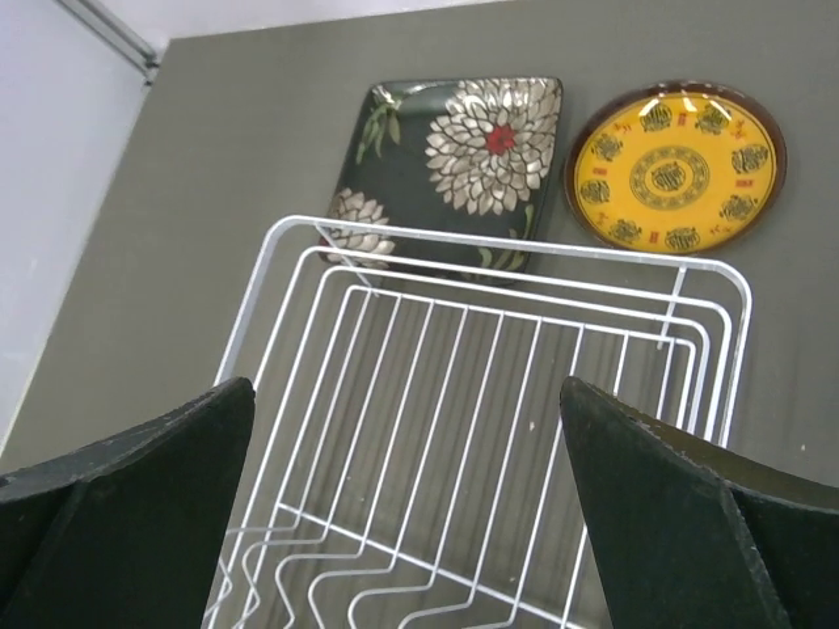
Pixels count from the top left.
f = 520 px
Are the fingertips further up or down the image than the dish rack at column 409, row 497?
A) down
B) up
B
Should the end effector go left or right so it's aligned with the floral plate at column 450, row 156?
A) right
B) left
A
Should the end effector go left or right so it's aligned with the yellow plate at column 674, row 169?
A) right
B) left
A
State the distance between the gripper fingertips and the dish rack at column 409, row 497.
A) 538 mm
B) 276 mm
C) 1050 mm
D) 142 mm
B
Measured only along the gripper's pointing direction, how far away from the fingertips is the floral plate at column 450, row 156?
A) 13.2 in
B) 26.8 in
A
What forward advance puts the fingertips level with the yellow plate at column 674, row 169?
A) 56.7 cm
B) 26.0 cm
B
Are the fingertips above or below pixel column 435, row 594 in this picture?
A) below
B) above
B
